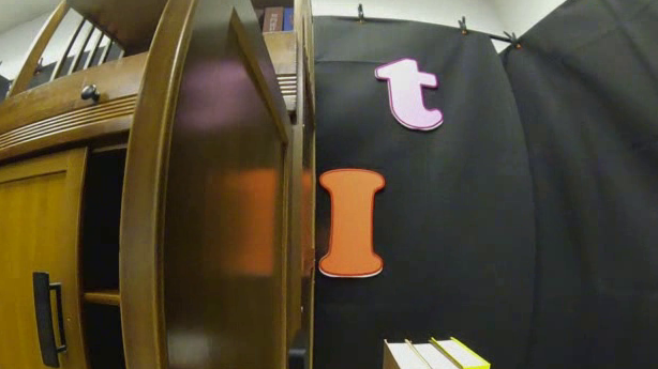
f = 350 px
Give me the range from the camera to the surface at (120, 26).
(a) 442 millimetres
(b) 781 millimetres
b

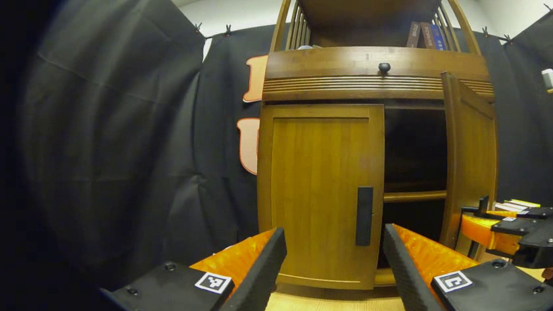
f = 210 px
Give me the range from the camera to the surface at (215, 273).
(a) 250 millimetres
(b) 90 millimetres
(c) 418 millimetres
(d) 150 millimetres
b

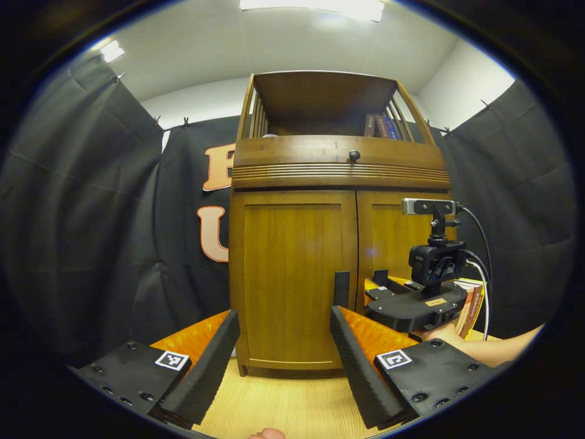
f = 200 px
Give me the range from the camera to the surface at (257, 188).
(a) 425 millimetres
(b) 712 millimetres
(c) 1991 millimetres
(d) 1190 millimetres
a

